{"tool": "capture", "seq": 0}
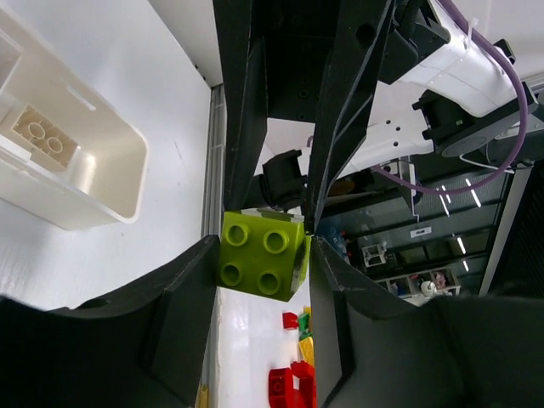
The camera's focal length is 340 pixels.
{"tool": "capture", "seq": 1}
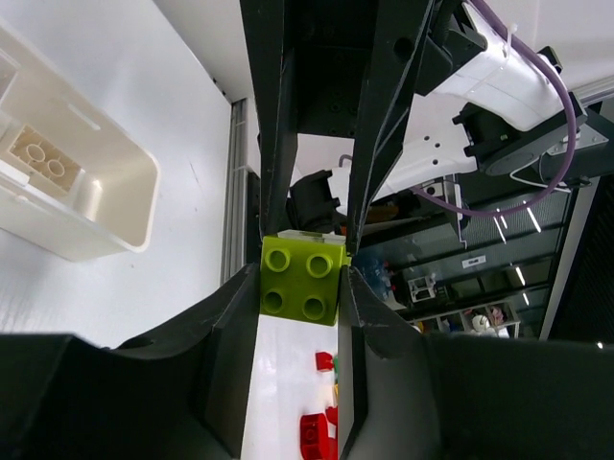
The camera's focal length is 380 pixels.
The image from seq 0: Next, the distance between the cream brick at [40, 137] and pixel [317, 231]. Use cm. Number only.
449.2
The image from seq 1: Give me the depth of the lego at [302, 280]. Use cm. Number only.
14.3
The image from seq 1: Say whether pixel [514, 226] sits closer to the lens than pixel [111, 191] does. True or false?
false
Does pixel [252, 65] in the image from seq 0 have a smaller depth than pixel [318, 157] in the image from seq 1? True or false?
true
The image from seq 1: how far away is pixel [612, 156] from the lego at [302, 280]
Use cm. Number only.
89.4
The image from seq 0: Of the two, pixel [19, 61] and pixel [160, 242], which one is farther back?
pixel [160, 242]
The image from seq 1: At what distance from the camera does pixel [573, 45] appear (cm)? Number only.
69.7
